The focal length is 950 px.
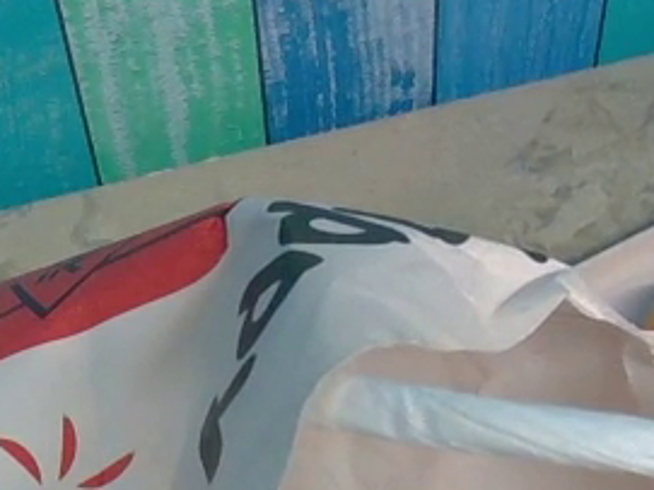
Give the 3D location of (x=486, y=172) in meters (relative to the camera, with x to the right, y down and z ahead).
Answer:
(0.075, -0.034, 0.478)

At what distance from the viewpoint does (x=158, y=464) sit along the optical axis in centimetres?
11.6

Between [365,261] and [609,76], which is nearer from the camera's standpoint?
[365,261]

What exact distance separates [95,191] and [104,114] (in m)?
0.040

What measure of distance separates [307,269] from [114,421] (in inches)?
1.53

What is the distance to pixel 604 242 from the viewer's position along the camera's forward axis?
0.438 metres

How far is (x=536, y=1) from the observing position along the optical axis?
0.528 m

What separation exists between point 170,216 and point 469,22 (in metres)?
0.190

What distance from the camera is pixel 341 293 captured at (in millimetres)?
97

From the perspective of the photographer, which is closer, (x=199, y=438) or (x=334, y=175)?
(x=199, y=438)

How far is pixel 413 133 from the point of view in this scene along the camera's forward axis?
19.96 inches

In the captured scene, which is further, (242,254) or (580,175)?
(580,175)

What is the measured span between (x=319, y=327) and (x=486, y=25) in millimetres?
457

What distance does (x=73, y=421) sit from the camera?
0.409 ft

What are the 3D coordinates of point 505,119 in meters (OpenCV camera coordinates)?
(0.089, -0.064, 0.513)

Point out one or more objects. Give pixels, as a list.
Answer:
- white cord handle (645, 447)

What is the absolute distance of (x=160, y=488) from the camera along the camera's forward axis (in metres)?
0.114

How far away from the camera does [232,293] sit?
113 mm
